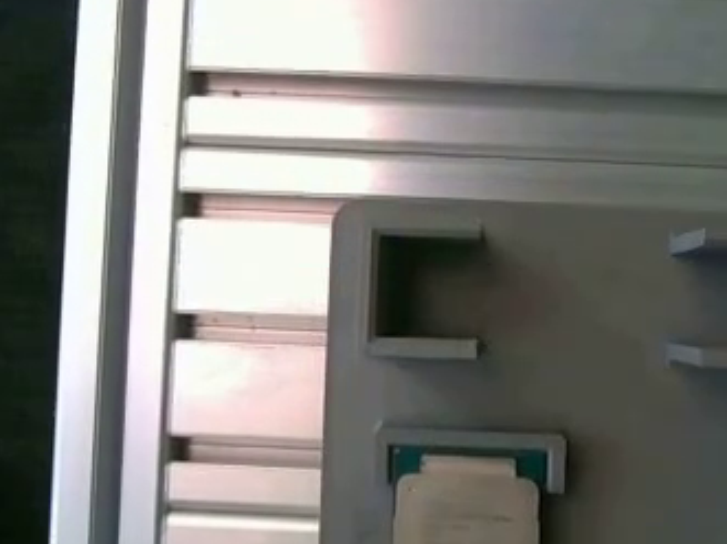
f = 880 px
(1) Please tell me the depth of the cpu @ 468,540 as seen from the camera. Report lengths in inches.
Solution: Maybe 10.1in.
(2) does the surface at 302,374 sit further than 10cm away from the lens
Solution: Yes.
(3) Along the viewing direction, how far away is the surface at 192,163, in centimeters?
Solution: I'd estimate 29.5cm.
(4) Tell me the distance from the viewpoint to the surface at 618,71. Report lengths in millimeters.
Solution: The camera is 278mm from the surface at 618,71.
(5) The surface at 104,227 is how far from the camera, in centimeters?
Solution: Somewhere near 29.6cm.
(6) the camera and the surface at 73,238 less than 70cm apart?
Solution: Yes.
